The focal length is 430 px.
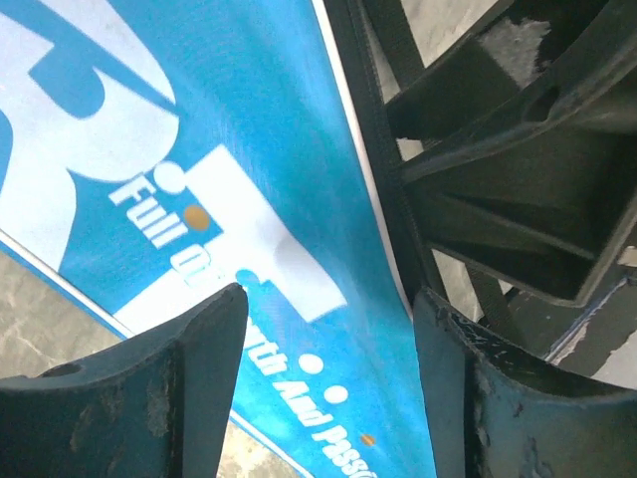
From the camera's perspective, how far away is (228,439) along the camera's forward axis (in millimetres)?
259

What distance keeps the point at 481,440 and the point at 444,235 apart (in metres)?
0.086

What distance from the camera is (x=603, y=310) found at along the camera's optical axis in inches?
12.29

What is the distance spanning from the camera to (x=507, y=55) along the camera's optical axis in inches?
5.48

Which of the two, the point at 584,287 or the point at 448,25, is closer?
the point at 584,287

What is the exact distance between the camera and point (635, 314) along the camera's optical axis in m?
0.323

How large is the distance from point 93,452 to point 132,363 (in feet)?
0.065

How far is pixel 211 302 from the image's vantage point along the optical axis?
0.122m

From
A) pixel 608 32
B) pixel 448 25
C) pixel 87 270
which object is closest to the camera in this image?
pixel 608 32

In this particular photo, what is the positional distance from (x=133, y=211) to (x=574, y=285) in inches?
6.78

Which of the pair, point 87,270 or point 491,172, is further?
point 87,270

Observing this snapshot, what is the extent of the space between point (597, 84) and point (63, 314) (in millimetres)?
236

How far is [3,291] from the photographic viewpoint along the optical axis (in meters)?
0.208

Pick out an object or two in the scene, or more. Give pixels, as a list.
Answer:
- blue bag [125,149]

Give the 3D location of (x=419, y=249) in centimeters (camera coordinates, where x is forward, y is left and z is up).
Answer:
(16.4, -3.9, -0.4)

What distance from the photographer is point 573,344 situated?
1.022 feet

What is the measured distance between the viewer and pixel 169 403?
3.42 inches

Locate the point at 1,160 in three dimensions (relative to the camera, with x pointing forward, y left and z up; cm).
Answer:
(18.1, 12.8, 3.2)
